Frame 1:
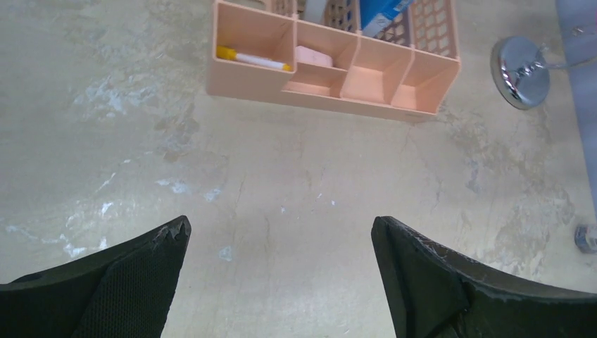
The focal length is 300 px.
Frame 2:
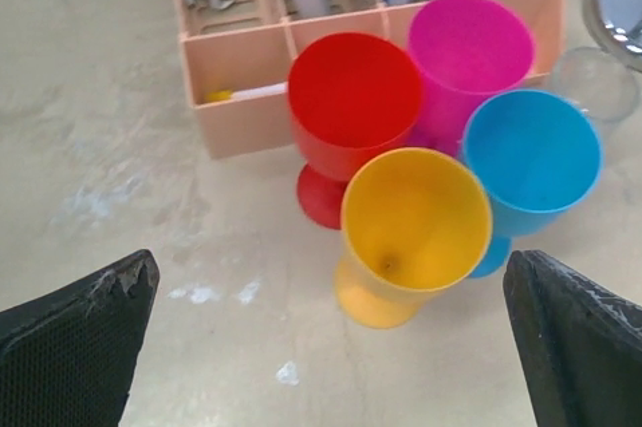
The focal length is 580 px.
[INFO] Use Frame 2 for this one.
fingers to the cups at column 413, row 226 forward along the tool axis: 15.3 centimeters
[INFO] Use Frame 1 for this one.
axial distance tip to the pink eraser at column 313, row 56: 27.1 centimeters
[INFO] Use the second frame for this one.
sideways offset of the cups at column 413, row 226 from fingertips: 3.5 centimeters right
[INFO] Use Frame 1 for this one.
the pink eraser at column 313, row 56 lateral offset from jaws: 2.1 centimeters right
